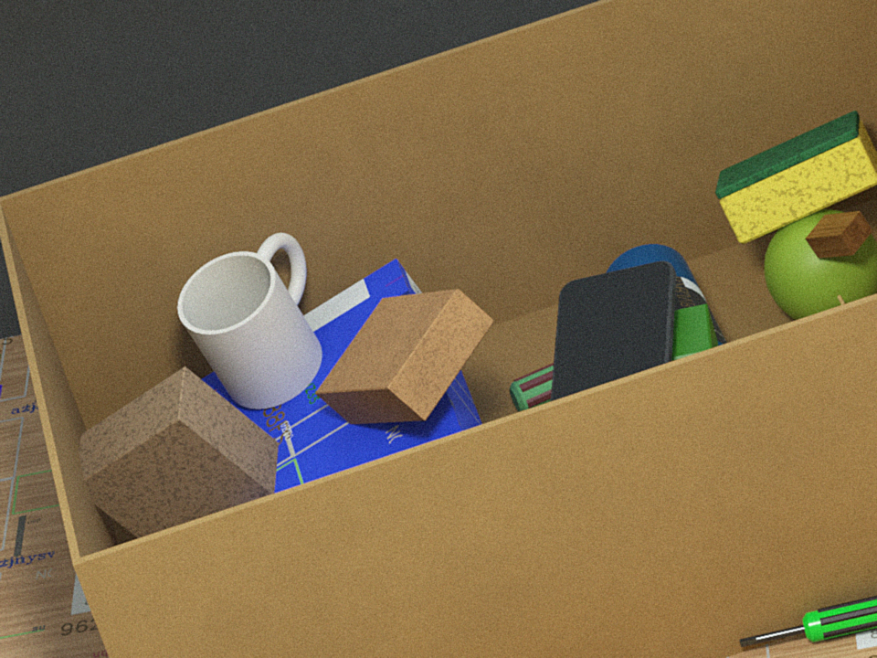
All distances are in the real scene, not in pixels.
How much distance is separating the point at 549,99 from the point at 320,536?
1.501ft

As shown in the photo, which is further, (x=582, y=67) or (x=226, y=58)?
(x=226, y=58)

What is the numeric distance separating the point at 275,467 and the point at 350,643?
0.229 metres

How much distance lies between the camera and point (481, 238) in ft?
8.484

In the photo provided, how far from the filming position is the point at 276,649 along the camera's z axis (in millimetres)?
2233

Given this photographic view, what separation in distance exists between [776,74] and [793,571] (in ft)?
1.381

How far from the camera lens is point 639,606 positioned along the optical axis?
2273 mm

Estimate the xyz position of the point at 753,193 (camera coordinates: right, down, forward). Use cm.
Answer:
(20.4, -8.8, 250.1)

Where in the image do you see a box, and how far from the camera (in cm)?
(405, 357), 234.5 cm

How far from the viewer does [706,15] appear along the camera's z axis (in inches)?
99.47

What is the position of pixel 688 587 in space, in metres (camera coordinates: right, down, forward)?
(0.147, 0.152, 2.272)

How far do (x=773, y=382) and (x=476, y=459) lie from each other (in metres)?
0.176

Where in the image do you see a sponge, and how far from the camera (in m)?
(797, 177), 2.495 m

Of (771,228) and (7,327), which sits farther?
(7,327)

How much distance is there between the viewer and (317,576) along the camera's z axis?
87.00 inches

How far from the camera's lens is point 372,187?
2.545 m

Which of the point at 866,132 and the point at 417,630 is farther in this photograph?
the point at 866,132

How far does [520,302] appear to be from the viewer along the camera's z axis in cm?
262.1

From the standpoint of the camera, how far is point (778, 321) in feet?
8.378
